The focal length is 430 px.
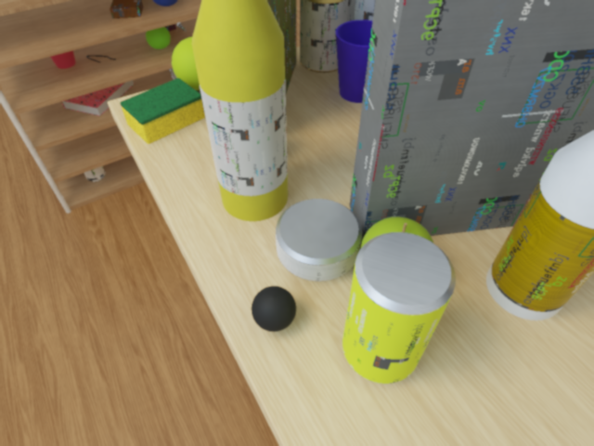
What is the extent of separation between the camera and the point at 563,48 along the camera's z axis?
31.2 centimetres

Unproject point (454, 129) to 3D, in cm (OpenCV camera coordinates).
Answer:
(12.8, -7.6, 35.4)

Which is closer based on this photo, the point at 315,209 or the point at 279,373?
the point at 279,373

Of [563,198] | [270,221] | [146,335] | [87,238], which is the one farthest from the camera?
[87,238]

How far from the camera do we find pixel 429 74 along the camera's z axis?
1.023 feet

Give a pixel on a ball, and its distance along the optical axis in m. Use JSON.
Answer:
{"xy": [274, 308], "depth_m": 0.362}

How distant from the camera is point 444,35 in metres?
0.291

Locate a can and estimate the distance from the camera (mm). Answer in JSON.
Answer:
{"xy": [318, 239], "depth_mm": 414}

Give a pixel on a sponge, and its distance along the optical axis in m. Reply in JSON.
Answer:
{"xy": [163, 110], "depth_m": 0.550}

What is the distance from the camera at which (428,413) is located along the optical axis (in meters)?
0.342

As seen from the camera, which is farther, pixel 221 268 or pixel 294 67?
pixel 294 67

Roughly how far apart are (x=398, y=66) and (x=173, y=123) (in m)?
0.352

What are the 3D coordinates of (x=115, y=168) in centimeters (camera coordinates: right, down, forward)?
(-71.9, -21.5, 172.0)

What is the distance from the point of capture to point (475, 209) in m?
0.437

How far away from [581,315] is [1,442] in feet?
4.240

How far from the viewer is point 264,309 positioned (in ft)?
1.193

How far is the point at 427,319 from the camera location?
0.276 m

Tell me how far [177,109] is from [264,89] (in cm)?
23.8

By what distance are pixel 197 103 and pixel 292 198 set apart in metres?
0.197

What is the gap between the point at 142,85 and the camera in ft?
5.285
